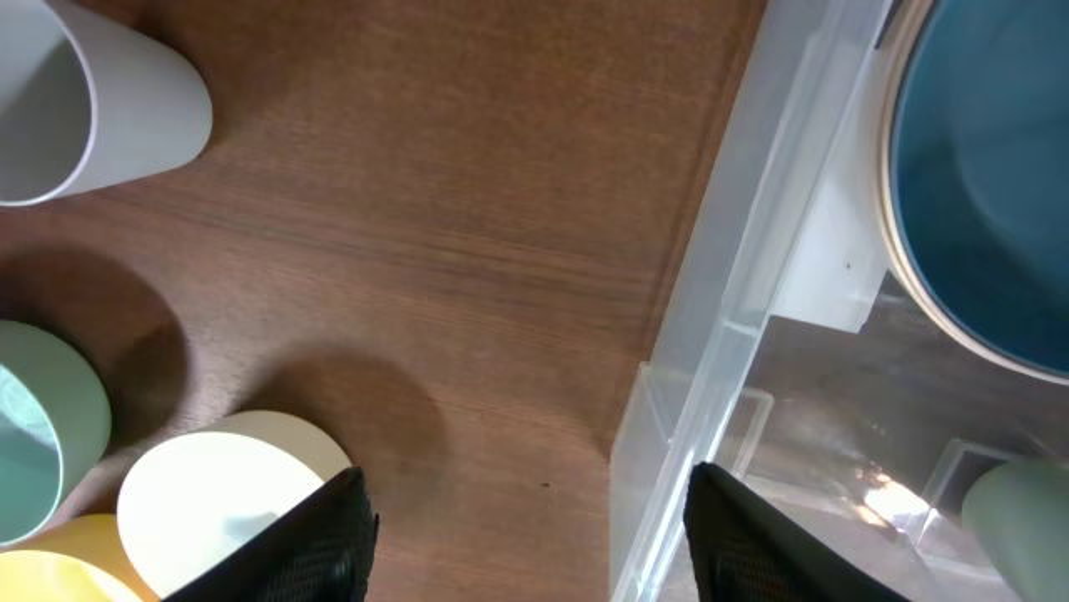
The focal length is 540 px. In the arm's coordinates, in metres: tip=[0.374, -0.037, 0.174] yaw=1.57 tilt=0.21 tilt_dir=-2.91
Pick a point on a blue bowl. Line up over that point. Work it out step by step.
Blue bowl: pixel (981, 109)
Going straight down, the gripper lands at: (552, 278)
Error right in the image ≈ 0.183 m
Error up in the image ≈ 0.082 m
Image right, in the arm's axes = (cos(yaw), sin(yaw)) = (cos(1.57), sin(1.57)) = (0.001, 1.000)
Image up, in the arm's axes = (-sin(yaw), cos(yaw)) = (-1.000, 0.001)
Move = error right × image right + error up × image up = 0.183 × (0.001, 1.000) + 0.082 × (-1.000, 0.001) = (-0.082, 0.183) m
Target = tip + move = (0.374, -0.037) + (-0.082, 0.183) = (0.292, 0.146) m
Length of the move = √((-0.082)² + 0.183²) = 0.201 m
Lined up before moving (within 0.02 m)? 0.201 ≥ 0.02, so no
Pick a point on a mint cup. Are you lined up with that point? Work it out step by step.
Mint cup: pixel (54, 400)
Going straight down, the gripper lands at: (552, 278)
Error right in the image ≈ -0.242 m
Error up in the image ≈ -0.058 m
Image right, in the arm's axes = (cos(yaw), sin(yaw)) = (cos(1.57), sin(1.57)) = (0.001, 1.000)
Image up, in the arm's axes = (-sin(yaw), cos(yaw)) = (-1.000, 0.001)
Move = error right × image right + error up × image up = -0.242 × (0.001, 1.000) + (-0.058) × (-1.000, 0.001) = (0.058, -0.242) m
Target = tip + move = (0.374, -0.037) + (0.058, -0.242) = (0.432, -0.279) m
Length of the move = √(0.058² + (-0.242)²) = 0.249 m
Lined up (within 0.02 m)? 0.249 ≥ 0.02, so no
